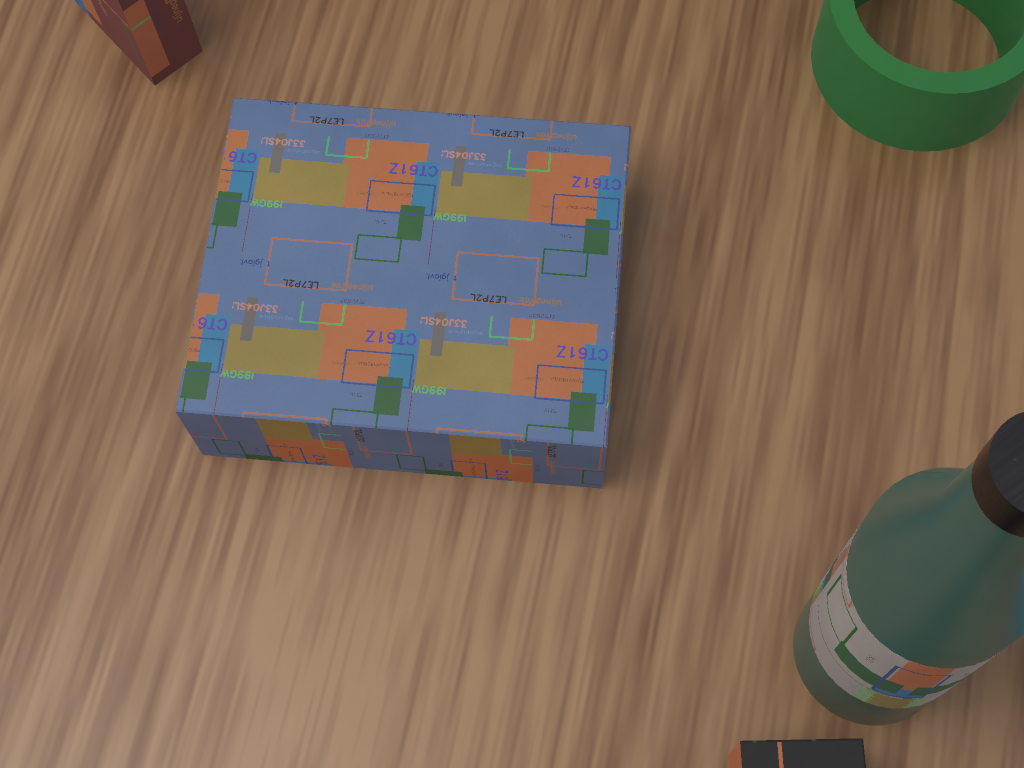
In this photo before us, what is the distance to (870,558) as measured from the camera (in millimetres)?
473

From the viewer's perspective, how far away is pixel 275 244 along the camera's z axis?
617 millimetres

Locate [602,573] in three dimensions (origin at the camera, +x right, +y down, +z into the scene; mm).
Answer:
(37, 77, 620)

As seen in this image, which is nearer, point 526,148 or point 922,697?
point 922,697

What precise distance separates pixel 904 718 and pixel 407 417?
22.4cm

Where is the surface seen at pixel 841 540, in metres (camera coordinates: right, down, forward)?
(0.134, 0.064, 0.623)

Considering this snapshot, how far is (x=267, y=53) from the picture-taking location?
2.342 feet

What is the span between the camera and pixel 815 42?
69.6 cm

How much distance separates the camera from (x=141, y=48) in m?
0.681

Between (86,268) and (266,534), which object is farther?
(86,268)

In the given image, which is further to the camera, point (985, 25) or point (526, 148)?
point (985, 25)

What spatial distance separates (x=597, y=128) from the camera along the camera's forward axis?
63.4 cm

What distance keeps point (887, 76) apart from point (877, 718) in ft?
0.873

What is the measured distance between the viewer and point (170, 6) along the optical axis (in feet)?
2.210

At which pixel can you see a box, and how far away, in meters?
(410, 293), 0.608 meters

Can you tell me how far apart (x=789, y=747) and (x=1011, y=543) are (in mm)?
173

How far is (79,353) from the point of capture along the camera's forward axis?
660 mm

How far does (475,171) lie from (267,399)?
12.8 centimetres
